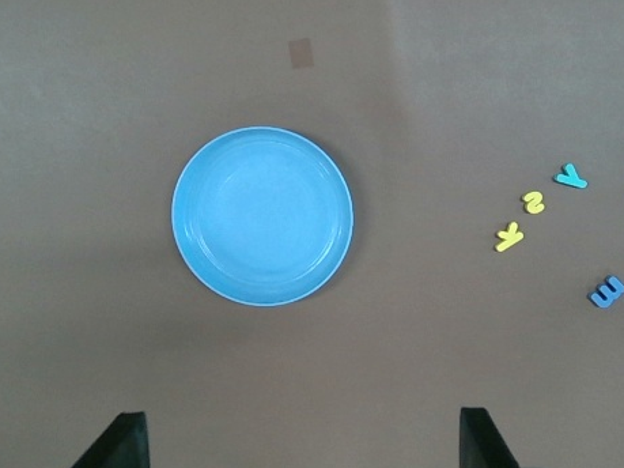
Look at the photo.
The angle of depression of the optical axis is 79 degrees.
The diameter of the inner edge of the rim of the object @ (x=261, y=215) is 18 centimeters.
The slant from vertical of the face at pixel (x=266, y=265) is 86 degrees.
